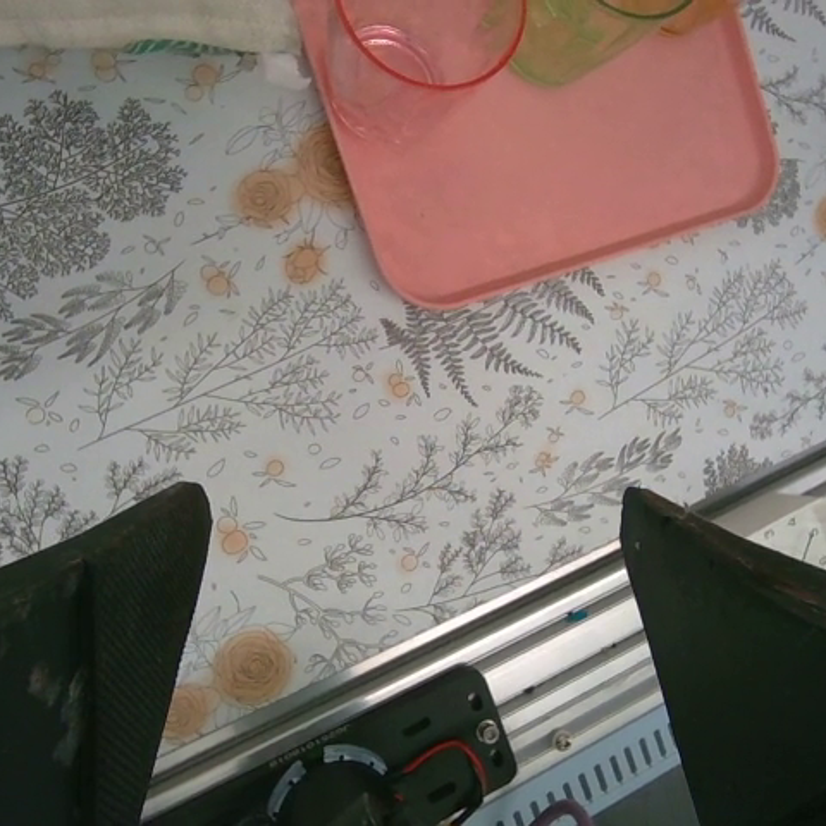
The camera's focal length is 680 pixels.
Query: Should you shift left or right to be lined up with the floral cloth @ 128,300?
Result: left
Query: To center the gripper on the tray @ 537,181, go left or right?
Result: right
